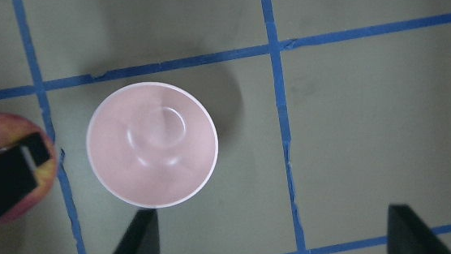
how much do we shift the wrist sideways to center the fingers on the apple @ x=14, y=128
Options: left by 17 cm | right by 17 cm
left by 17 cm

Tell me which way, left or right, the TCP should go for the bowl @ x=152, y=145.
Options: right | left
left

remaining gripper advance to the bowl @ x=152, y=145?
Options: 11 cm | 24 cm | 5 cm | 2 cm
24 cm

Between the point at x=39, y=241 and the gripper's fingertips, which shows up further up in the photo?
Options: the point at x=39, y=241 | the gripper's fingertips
the gripper's fingertips

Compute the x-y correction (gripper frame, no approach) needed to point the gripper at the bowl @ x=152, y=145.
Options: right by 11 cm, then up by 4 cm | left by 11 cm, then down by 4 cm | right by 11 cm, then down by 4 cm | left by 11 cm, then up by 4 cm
left by 11 cm, then down by 4 cm

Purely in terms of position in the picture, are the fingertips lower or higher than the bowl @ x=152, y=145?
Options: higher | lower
lower

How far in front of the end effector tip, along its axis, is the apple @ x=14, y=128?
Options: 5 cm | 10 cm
10 cm

